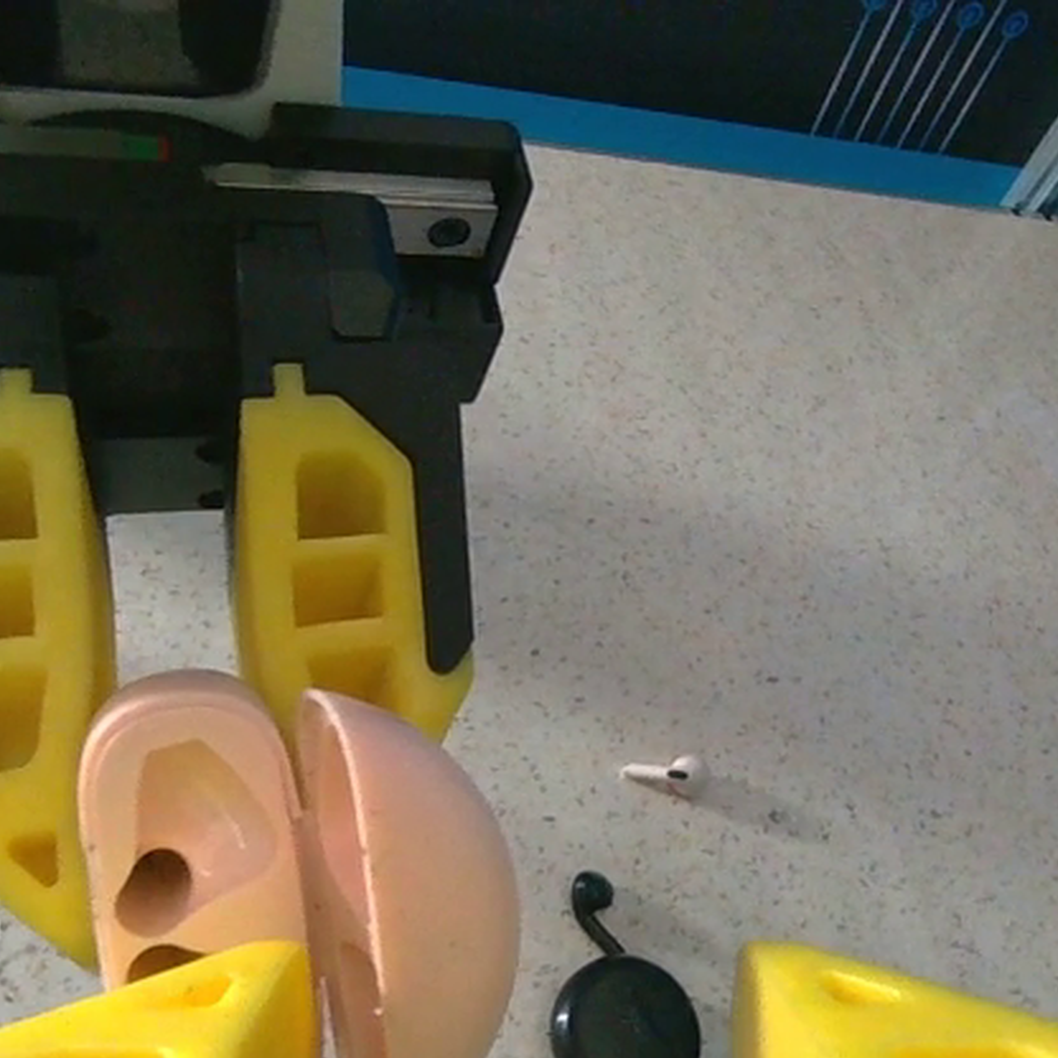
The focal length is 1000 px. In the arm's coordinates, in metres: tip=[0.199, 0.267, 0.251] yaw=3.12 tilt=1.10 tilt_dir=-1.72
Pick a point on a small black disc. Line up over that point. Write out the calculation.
Small black disc: pixel (624, 1031)
Spot straight below the gripper: (519, 993)
Offset right in the image ≈ 0.088 m
Offset up in the image ≈ 0.053 m, ignoring height (the point only appears below the landing spot because of the viewpoint)
Image right, in the arm's axes = (cos(yaw), sin(yaw)) = (cos(3.12), sin(3.12)) = (-1.000, 0.022)
Image up, in the arm's axes = (-sin(yaw), cos(yaw)) = (-0.022, -1.000)
Move = offset right × image right + offset up × image up = 0.088 × (-1.000, 0.022) + 0.053 × (-0.022, -1.000) = (-0.089, -0.051) m
Goal = tip + move = (0.199, 0.267) + (-0.089, -0.051) = (0.110, 0.216) m
Distance to move = √((-0.089)² + (-0.051)²) = 0.103 m
Already lined up (within 0.02 m)? 0.103 ≥ 0.02, so no
